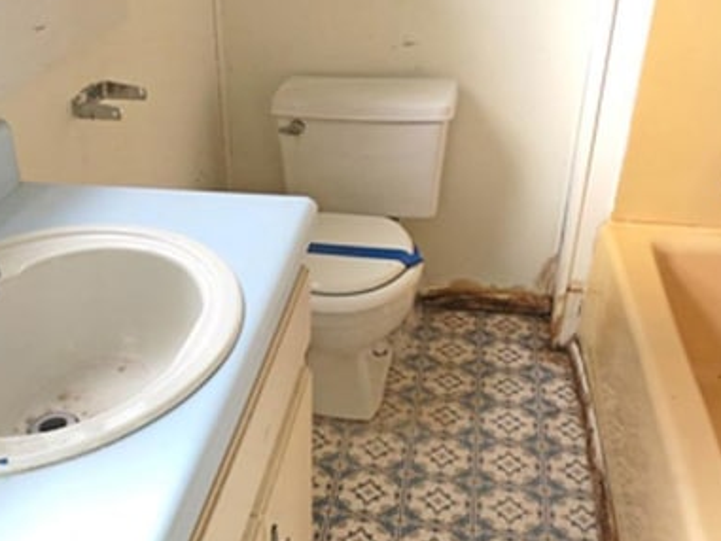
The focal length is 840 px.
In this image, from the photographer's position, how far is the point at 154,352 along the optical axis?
1.06m

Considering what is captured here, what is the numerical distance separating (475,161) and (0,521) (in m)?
1.84

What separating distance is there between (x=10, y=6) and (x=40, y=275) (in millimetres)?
390

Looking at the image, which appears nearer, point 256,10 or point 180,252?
point 180,252

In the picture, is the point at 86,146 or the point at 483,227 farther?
the point at 483,227

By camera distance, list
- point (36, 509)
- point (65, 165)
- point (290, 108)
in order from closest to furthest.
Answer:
point (36, 509), point (65, 165), point (290, 108)

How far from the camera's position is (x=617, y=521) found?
1731 millimetres

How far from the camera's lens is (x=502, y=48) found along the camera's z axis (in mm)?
2174

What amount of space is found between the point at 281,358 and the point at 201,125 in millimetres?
1284

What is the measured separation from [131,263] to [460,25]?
138 centimetres

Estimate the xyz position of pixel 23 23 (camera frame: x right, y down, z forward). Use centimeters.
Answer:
(-48, -35, 115)

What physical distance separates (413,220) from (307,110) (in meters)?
0.51

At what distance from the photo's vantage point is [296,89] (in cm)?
216

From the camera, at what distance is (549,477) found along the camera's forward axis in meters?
1.94

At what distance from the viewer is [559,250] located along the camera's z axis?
239 centimetres

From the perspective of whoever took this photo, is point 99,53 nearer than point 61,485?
No

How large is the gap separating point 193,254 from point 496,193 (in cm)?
147

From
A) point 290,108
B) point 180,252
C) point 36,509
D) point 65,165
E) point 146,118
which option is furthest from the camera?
point 290,108

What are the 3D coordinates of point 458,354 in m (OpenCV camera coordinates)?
(0.27, 0.23, 2.34)

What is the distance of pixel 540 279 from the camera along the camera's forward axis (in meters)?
2.47

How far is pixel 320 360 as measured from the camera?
6.63ft

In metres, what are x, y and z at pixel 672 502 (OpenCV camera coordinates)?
(0.47, 0.35, 1.33)

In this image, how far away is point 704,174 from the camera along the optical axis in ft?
6.59
